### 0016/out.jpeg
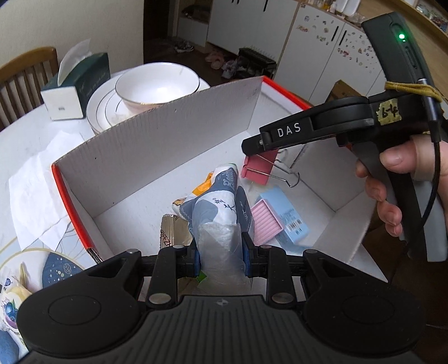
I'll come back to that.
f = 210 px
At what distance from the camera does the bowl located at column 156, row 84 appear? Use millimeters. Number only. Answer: 276
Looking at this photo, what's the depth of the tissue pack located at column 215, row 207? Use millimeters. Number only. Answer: 118
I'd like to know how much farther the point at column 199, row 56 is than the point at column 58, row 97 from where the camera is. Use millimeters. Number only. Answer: 1874
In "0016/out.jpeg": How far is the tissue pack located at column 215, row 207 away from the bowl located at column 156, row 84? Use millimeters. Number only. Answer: 247
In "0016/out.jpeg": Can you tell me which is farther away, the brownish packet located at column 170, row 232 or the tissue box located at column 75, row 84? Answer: tissue box
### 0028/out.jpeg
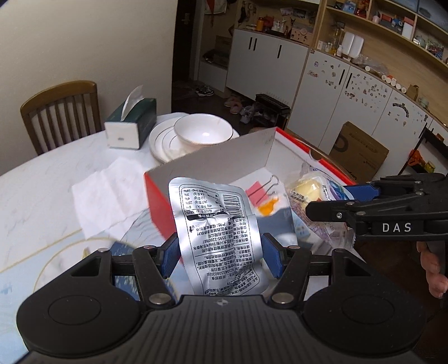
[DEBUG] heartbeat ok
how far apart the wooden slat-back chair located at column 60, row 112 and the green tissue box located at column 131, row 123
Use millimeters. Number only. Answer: 817
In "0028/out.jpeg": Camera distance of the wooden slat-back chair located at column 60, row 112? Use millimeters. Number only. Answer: 820
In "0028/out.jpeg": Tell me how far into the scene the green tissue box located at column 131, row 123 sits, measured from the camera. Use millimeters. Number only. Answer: 414
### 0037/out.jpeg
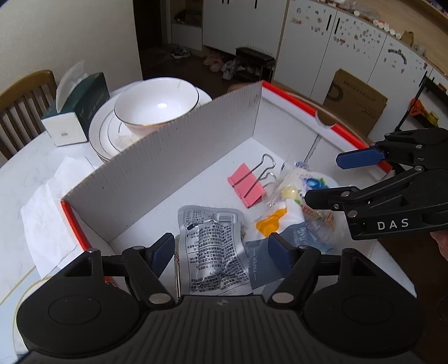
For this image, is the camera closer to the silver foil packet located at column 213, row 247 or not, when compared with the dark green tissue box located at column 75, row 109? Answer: Yes
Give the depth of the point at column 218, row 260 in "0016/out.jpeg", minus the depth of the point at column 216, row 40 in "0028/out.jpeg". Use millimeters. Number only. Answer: -2125
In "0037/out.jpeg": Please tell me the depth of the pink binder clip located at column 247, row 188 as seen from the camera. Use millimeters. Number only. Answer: 269
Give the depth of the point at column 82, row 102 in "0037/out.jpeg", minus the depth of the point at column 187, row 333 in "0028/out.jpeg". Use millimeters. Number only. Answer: 243
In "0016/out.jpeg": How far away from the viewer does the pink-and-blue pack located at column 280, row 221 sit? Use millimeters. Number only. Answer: 224
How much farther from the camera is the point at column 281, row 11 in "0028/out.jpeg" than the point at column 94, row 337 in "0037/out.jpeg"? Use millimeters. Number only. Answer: 1640
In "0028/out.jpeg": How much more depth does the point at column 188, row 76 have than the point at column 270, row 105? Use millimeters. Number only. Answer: 923
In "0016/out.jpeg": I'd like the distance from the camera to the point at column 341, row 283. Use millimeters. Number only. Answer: 61
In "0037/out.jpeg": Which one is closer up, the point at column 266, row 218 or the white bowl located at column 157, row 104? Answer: point at column 266, row 218
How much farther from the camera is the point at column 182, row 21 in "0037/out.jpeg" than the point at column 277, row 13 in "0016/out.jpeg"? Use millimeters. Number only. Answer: 692
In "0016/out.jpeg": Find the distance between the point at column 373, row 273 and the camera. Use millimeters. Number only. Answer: 241
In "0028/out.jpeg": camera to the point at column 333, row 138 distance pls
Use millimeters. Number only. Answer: 1670
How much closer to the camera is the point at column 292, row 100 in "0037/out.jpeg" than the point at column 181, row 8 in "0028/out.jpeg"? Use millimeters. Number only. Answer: 1765
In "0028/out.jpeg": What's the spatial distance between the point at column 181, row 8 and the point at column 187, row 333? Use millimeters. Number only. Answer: 3159
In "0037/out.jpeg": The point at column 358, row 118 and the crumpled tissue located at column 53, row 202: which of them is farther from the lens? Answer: point at column 358, row 118
